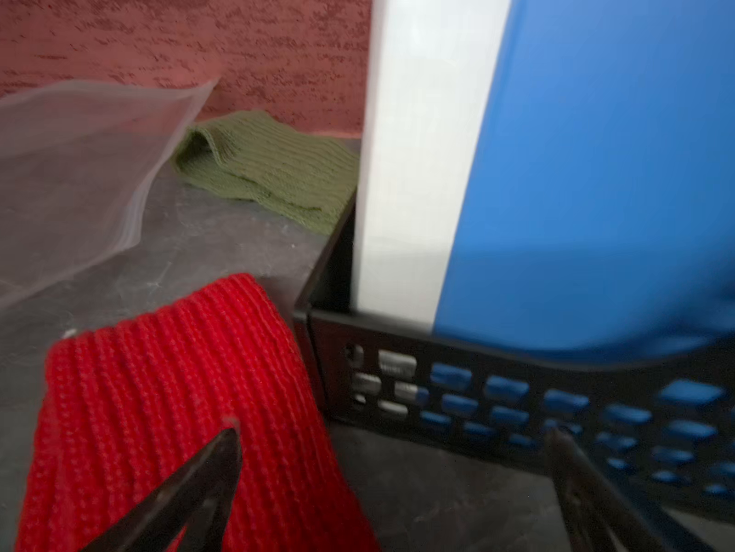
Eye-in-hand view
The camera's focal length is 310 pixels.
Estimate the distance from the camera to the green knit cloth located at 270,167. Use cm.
It's roughly 31 cm from the lens.
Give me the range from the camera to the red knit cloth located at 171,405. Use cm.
It's about 16 cm away.
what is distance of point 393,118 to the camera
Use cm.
That's 10 cm.
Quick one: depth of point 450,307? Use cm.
13 cm from the camera.
